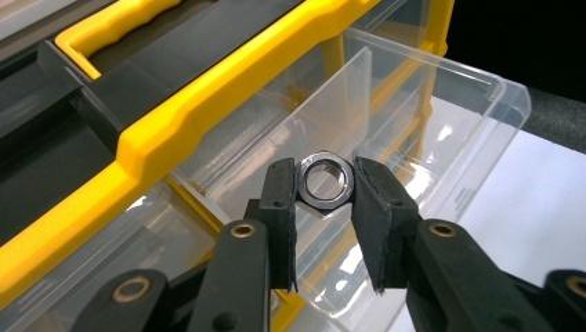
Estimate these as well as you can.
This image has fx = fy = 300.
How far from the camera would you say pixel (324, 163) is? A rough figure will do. approximately 4 inches
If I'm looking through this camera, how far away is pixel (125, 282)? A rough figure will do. approximately 2 inches
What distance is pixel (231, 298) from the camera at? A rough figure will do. approximately 2 inches
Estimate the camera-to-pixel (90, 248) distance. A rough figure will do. approximately 4 inches
